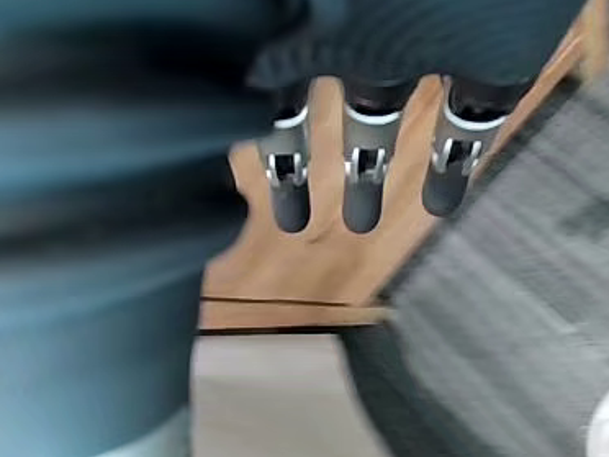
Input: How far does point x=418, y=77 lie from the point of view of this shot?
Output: 9.0cm
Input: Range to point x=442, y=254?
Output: 83.7cm
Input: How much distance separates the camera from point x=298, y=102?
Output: 13.3cm
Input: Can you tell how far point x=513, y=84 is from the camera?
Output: 10.4cm
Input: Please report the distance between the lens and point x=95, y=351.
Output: 6.4cm
